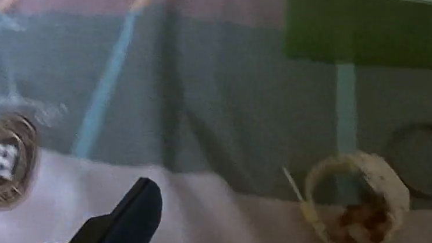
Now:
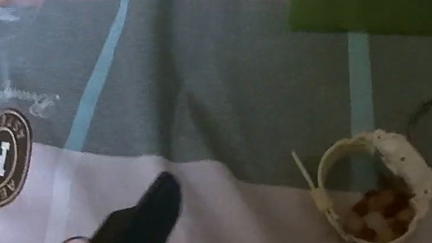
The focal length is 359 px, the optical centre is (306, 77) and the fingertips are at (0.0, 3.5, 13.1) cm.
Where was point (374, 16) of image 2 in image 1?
[363, 48]
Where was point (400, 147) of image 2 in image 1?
[380, 168]
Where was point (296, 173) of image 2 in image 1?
[287, 187]
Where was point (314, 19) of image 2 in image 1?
[307, 49]
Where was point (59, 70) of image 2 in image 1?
[65, 81]
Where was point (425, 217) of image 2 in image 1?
[401, 229]
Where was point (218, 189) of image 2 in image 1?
[216, 198]
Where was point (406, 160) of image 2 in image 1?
[385, 179]
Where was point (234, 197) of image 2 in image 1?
[231, 206]
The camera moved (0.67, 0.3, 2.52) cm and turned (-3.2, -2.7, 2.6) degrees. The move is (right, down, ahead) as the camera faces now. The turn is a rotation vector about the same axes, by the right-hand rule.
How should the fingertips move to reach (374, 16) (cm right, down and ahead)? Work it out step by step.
Match in image 1: (363, 48)
Lens distortion: small
Without the rotation = (363, 48) rotated by (3.2, 2.7, -2.6) degrees = (379, 24)
Disparity in y = 24 - 16 = 8 px, too small to triangulate
Depth by eye: about 25.4 cm
Right of the camera = (x - centre x) * depth / focal length = (374 - 306) * 25.4 / 359 = 4.8 cm
Down from the camera = (y - centre y) * depth / focal length = (16 - 77) * 25.4 / 359 = -4.3 cm
From the fingertips = (right, down, depth) - fingertips = (4.8, -4.3, 25.4) - (0.0, 3.5, 13.1) = (4.8, -7.8, 12.3) cm
Is that point where the fingertips would close? no
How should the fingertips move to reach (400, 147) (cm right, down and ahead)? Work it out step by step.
Match in image 1: (380, 168)
Lens distortion: small
Without the rotation = (380, 168) rotated by (3.2, 2.7, -2.6) degrees = (400, 144)
Disparity in y = 144 - 147 = -3 px, too small to triangulate
Depth by eye: about 17.5 cm
Right of the camera = (x - centre x) * depth / focal length = (400 - 306) * 17.5 / 359 = 4.6 cm
Down from the camera = (y - centre y) * depth / focal length = (147 - 77) * 17.5 / 359 = 3.4 cm
From the fingertips = (right, down, depth) - fingertips = (4.6, 3.4, 17.5) - (0.0, 3.5, 13.1) = (4.6, -0.1, 4.4) cm
Is that point where the fingertips would close? no
